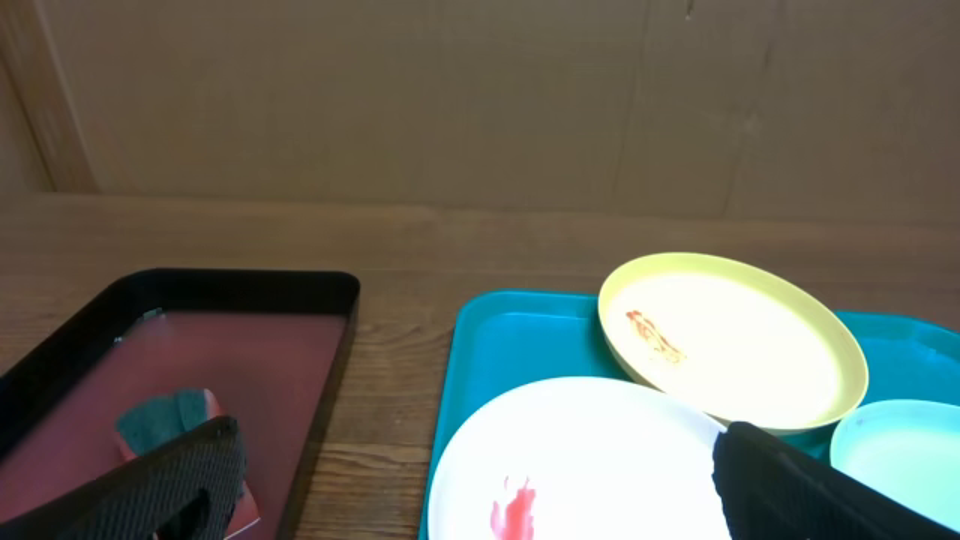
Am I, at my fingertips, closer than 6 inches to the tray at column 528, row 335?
nope
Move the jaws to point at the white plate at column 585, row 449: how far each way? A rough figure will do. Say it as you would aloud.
right two inches, down six inches
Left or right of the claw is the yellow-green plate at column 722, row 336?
right
